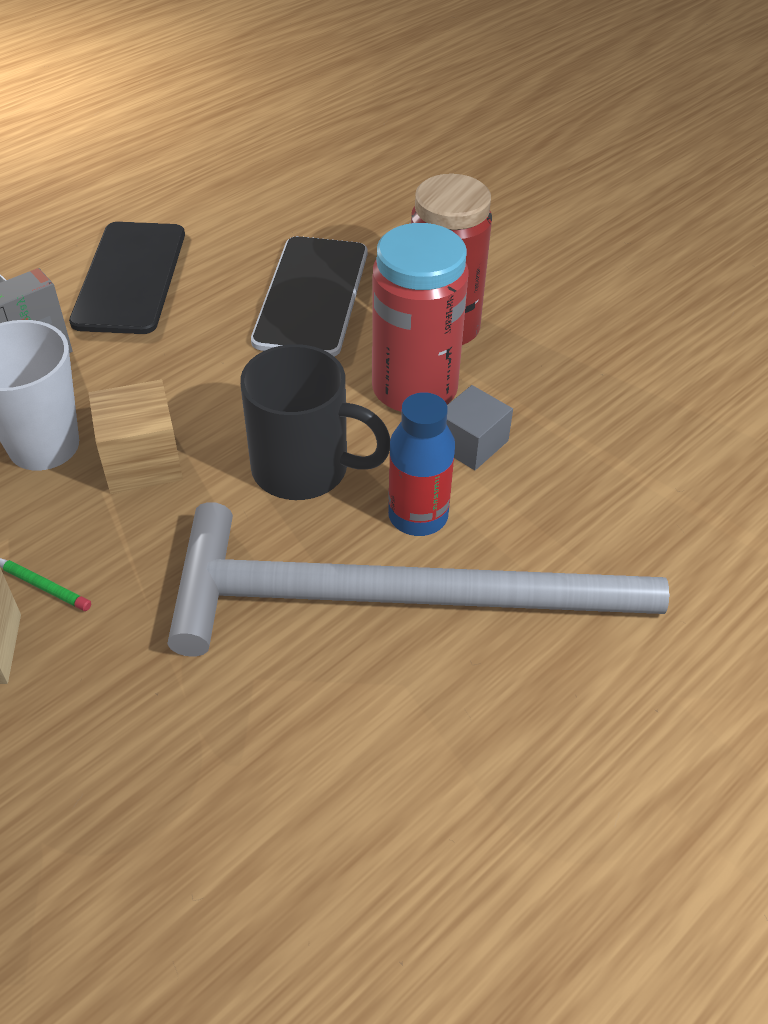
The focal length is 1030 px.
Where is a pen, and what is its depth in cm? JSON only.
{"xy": [45, 585], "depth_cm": 69.3}
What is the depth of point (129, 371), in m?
0.85
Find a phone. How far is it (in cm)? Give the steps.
Location: (311, 294)
Edges: (270, 285), (351, 308)
Size in the image = sqrt((351 - 270)^2 + (308 - 285)^2) = 84 px
Real size: about 7.8 cm
Distance from the camera = focal length * real size / size in the image = 1030 * 7.8 / 84 = 95.6 cm
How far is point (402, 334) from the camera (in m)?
0.75
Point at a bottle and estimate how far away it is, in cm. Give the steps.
Location: (421, 466)
Edges: (389, 462), (452, 465)
Size in the image = sqrt((452 - 389)^2 + (465 - 462)^2) = 63 px
Real size: about 4.2 cm
Distance from the camera = focal length * real size / size in the image = 1030 * 4.2 / 63 = 68.7 cm
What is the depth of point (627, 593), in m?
0.68
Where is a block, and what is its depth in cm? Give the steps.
Location: (478, 426)
Edges: (454, 400), (498, 449)
Size in the image = sqrt((498 - 454)^2 + (449 - 400)^2) = 66 px
Real size: about 5.1 cm
Distance from the camera = focal length * real size / size in the image = 1030 * 5.1 / 66 = 79.6 cm
